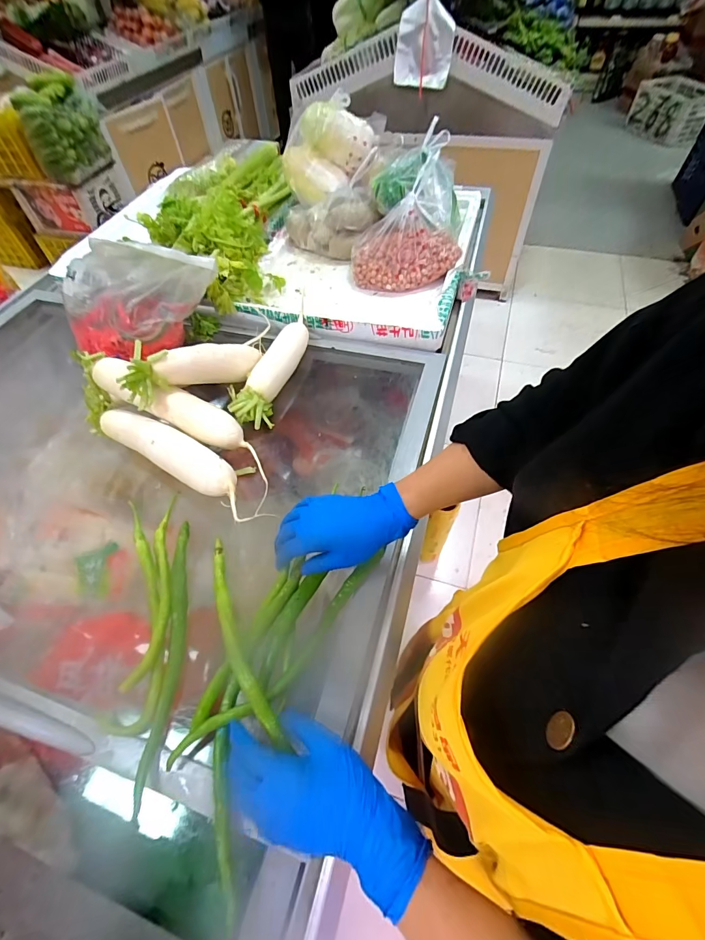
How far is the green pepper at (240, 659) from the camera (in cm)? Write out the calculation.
Edges: (214, 545), (283, 747)
True size ≈ 23.3 cm
Size in the image = sqrt((283 - 214)^2 + (747 - 545)^2) = 213 px
Focal length ≈ 400 px
Distance = focal length * true size / size in the image = 400 * 23.3 / 213 = 43.8 cm
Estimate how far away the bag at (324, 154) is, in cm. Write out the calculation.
Edges: (290, 188), (371, 125)
True size ≈ 22.9 cm
Size in the image = sqrt((371 - 290)^2 + (188 - 125)^2) = 103 px
Distance = focal length * true size / size in the image = 400 * 22.9 / 103 = 88.9 cm
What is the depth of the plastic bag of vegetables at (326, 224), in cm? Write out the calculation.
Edges: (285, 221), (377, 220)
True size ≈ 21.1 cm
Size in the image = sqrt((377 - 285)^2 + (221 - 220)^2) = 92 px
Distance = focal length * true size / size in the image = 400 * 21.1 / 92 = 91.7 cm
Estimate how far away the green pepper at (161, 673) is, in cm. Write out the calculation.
Edges: (185, 523), (136, 822)
True size ≈ 34.3 cm
Size in the image = sqrt((185 - 136)^2 + (822 - 523)^2) = 303 px
Distance = focal length * true size / size in the image = 400 * 34.3 / 303 = 45.3 cm
